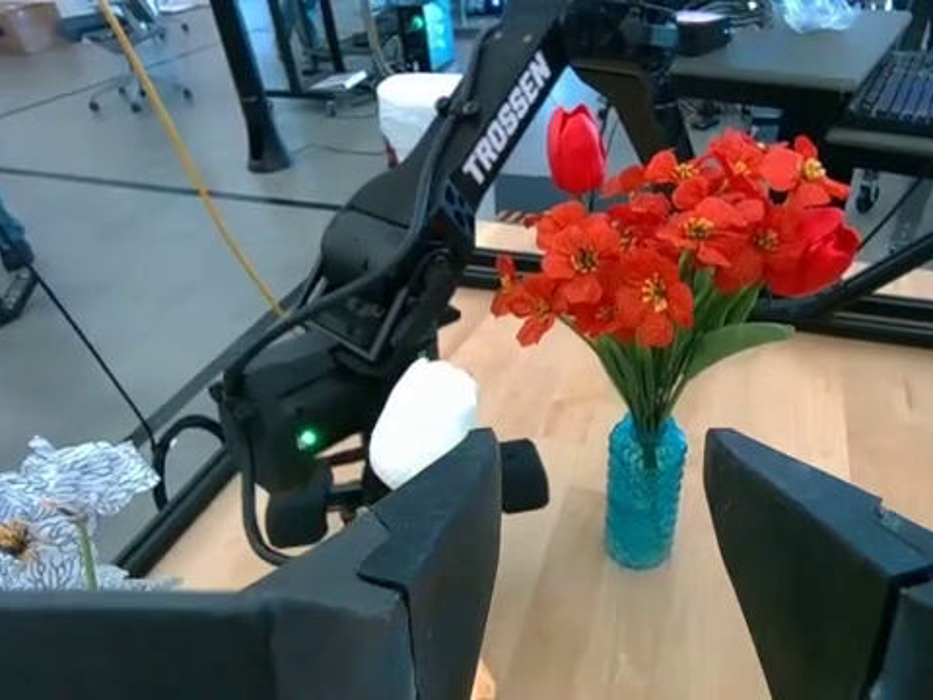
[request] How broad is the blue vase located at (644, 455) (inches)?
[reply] About 2.0 in
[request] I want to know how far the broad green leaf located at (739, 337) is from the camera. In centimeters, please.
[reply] About 32.7 cm
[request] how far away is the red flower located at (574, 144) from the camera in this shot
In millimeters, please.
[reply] About 331 mm
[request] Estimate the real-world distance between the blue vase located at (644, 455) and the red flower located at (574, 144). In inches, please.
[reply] About 8.3 in
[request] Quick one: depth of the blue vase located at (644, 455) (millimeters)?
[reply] About 430 mm
